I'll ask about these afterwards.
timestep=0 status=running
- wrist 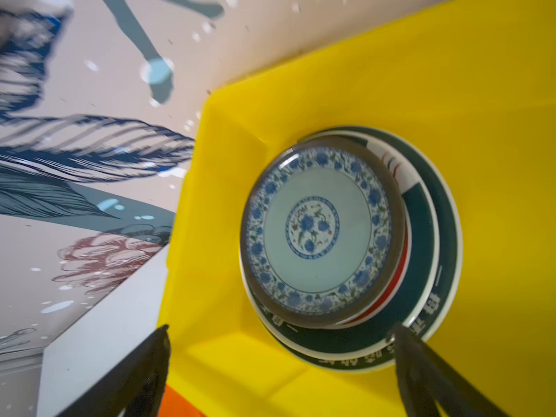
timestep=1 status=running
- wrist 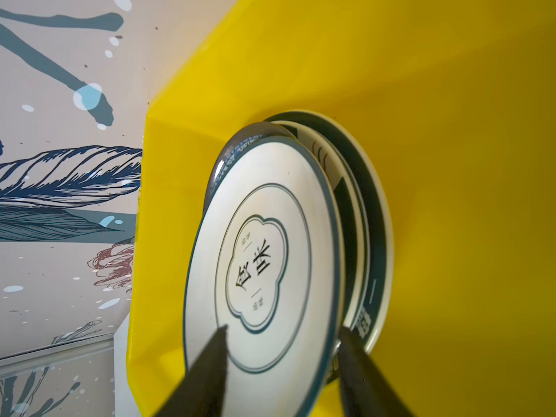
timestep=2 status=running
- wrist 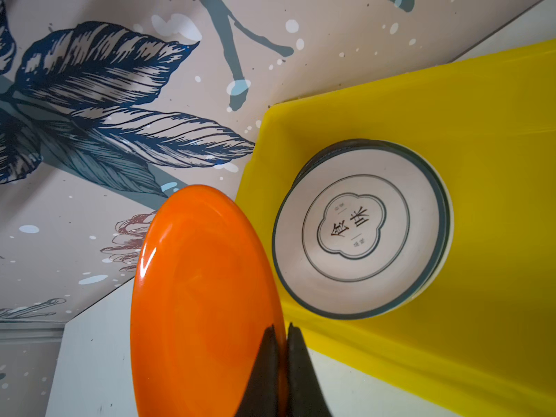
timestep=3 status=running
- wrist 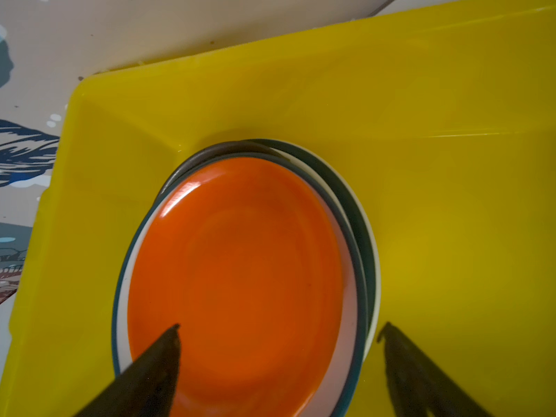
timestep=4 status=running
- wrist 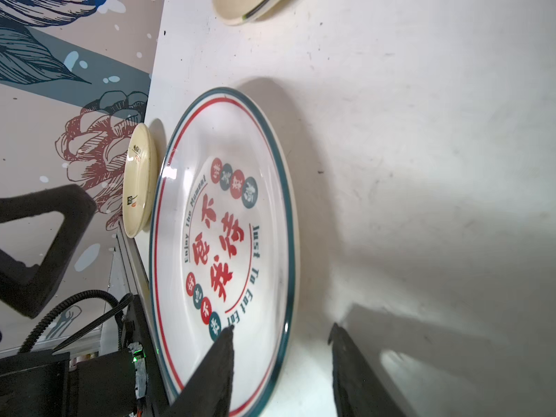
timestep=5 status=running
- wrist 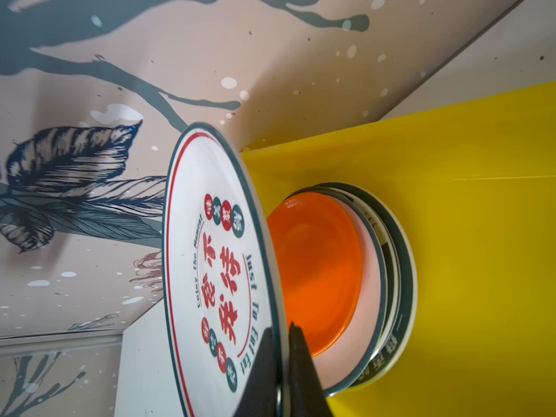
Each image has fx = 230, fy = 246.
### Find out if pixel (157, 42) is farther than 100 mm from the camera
yes

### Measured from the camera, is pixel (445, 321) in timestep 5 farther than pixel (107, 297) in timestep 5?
no

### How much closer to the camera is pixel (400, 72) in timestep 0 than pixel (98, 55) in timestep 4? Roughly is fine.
231 mm

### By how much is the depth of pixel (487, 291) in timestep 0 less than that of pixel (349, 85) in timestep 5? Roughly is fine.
98 mm

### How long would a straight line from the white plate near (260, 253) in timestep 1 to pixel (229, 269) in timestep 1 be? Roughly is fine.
about 37 mm

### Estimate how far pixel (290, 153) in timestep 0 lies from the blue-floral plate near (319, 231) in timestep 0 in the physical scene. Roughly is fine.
about 79 mm

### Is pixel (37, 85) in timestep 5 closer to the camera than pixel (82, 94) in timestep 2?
yes

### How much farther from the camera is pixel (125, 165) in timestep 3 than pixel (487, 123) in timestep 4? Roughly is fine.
132 mm

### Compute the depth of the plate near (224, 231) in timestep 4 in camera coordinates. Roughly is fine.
about 168 mm

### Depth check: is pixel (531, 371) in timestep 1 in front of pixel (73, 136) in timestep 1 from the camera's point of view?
yes

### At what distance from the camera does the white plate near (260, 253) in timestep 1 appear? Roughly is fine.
about 161 mm

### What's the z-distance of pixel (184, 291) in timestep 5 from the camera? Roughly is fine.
about 216 mm

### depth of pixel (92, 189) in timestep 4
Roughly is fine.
about 458 mm

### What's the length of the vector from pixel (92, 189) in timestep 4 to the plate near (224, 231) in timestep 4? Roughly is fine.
about 434 mm

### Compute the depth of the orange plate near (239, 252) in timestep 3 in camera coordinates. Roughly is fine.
about 157 mm

